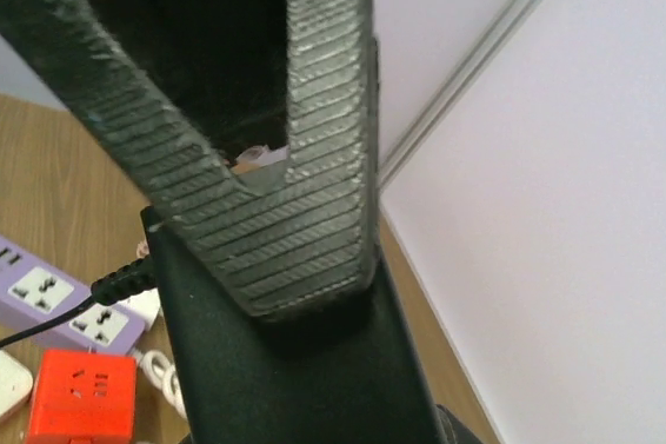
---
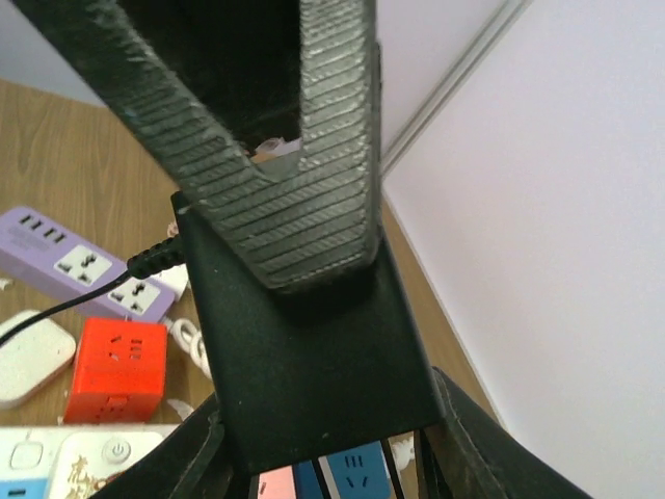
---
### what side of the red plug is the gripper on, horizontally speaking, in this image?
right

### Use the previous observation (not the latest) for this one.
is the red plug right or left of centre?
left

